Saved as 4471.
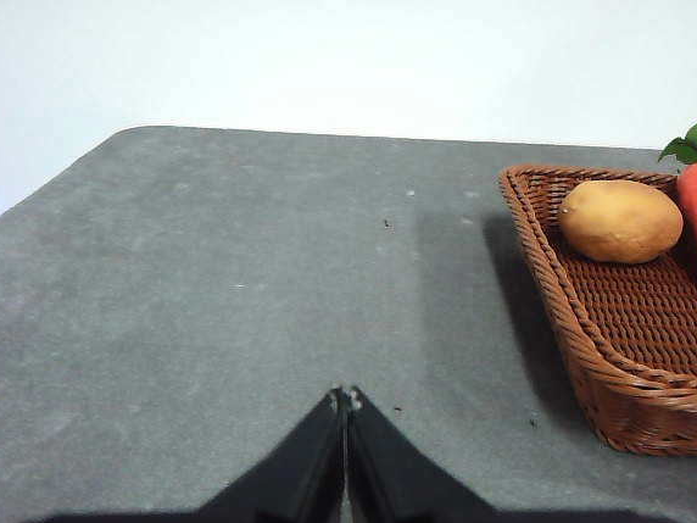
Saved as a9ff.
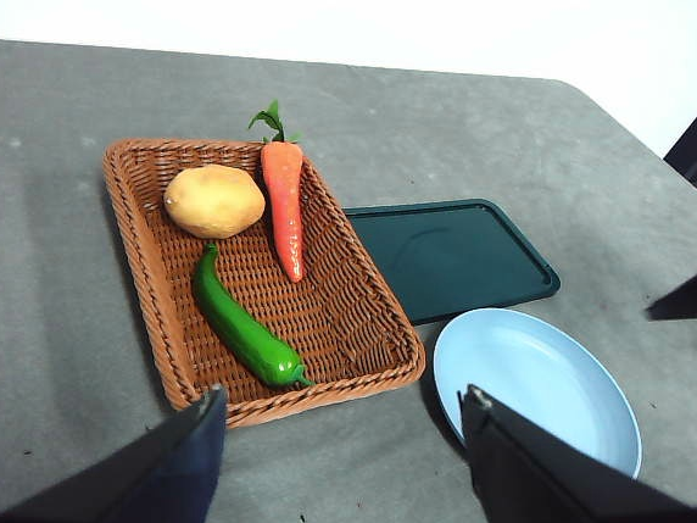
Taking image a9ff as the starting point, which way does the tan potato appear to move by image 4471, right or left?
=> right
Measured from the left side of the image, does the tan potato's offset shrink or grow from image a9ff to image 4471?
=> grow
